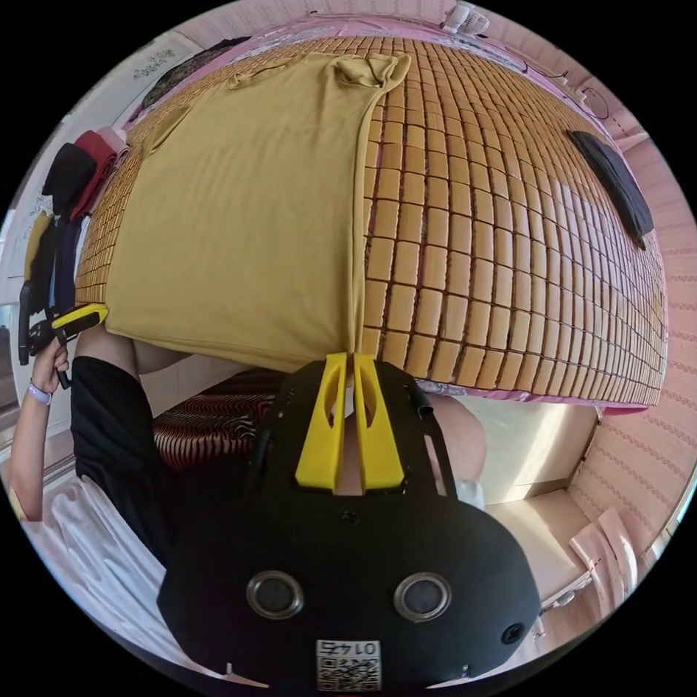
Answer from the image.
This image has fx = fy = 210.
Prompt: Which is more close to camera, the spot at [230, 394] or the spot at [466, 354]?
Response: spot at [466, 354]

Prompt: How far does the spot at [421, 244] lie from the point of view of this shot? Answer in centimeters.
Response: 17.4

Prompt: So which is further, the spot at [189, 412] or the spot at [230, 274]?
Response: spot at [189, 412]

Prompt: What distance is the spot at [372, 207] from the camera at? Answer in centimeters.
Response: 17.4

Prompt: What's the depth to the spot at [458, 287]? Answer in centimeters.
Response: 17.2

